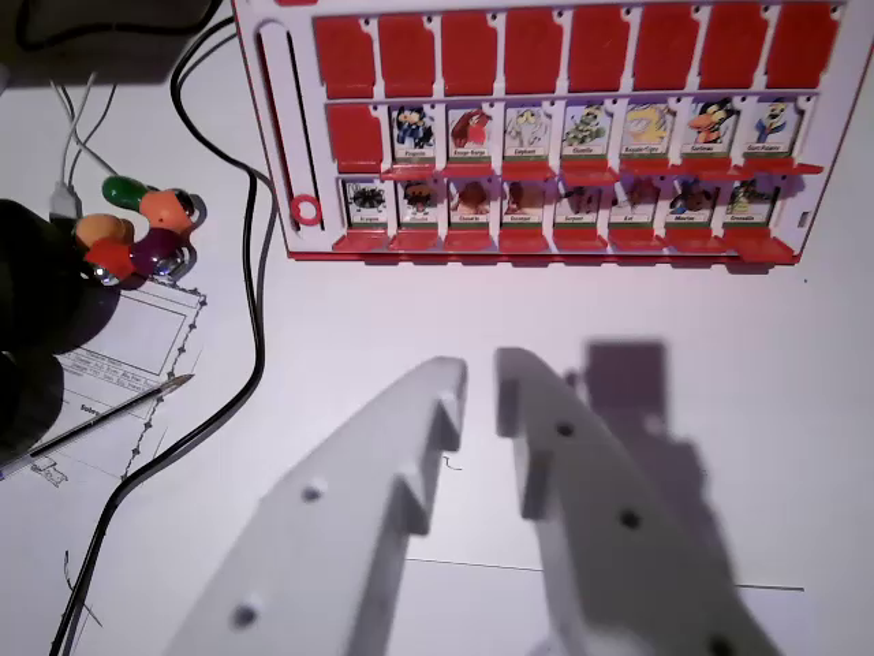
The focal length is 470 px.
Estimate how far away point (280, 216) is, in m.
0.293
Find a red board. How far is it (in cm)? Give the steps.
Location: (469, 37)
Endpoints: (443, 53), (496, 53)
Span in pixels = 496 - 443 = 53 px
Real span: about 2.6 cm
Distance = focal length * real span / span in pixels = 470 * 2.6 / 53 = 23.1 cm
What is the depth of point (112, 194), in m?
0.310
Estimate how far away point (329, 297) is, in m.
0.304
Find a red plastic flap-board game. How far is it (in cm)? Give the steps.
Location: (439, 130)
Endpoints: (262, 132), (843, 132)
Span in pixels = 843 - 262 = 581 px
Real span: about 30.5 cm
Distance = focal length * real span / span in pixels = 470 * 30.5 / 581 = 24.7 cm
